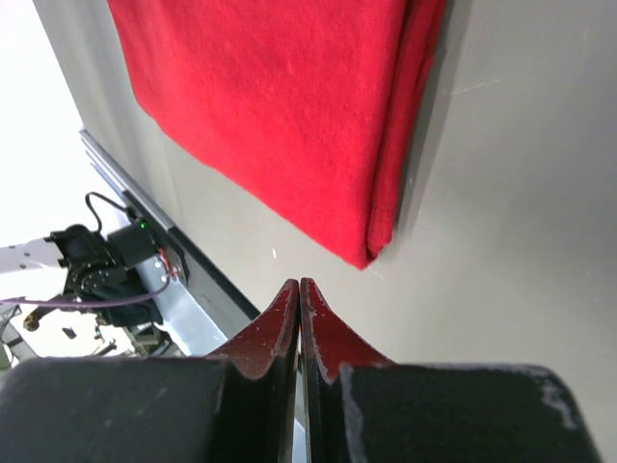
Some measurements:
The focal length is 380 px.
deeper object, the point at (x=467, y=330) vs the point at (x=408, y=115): point at (x=467, y=330)
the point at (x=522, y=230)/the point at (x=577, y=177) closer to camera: point at (x=577, y=177)
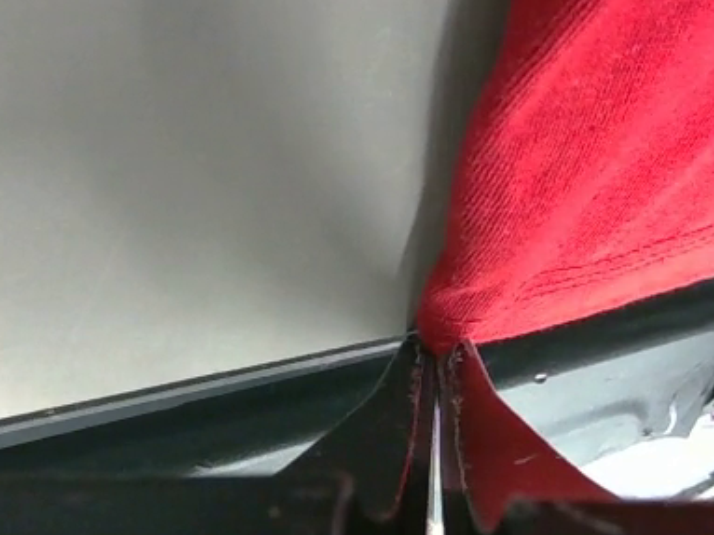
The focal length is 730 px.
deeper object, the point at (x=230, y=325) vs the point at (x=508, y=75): point at (x=230, y=325)
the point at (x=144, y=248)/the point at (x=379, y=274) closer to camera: point at (x=144, y=248)
